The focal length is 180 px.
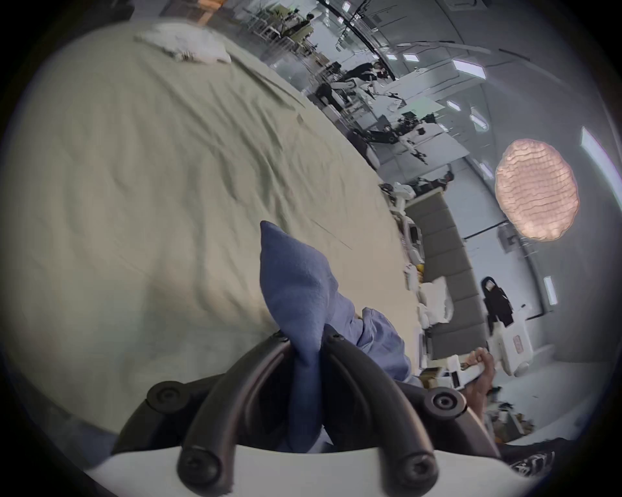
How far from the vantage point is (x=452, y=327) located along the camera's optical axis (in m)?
0.761

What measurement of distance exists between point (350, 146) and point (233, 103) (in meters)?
0.730

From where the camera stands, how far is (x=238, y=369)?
6.2 centimetres

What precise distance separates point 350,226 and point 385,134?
261.7 centimetres

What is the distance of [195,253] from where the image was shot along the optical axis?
16.7 cm

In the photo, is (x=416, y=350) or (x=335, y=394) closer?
(x=335, y=394)

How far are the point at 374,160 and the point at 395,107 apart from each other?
3.491m

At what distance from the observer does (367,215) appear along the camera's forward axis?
0.614 metres

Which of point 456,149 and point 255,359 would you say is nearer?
point 255,359

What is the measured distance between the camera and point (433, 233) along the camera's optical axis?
1073 mm

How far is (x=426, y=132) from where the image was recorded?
8.950 feet

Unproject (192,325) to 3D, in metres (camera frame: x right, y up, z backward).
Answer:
(-0.114, -0.073, -0.142)

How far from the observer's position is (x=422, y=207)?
120.8 centimetres

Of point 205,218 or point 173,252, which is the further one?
point 205,218

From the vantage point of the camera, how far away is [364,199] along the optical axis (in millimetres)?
659

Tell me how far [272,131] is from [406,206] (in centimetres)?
129.9

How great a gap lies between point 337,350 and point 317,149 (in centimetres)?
54.0

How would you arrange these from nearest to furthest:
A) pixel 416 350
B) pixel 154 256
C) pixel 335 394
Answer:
pixel 335 394 → pixel 154 256 → pixel 416 350

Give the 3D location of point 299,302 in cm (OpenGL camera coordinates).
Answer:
(-0.7, -3.1, -10.4)

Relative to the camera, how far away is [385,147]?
3454mm

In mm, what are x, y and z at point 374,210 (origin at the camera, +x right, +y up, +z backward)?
(254, 157, -706)

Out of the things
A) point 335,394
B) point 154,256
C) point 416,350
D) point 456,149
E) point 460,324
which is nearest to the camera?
point 335,394

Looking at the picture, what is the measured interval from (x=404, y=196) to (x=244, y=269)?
103.0 cm
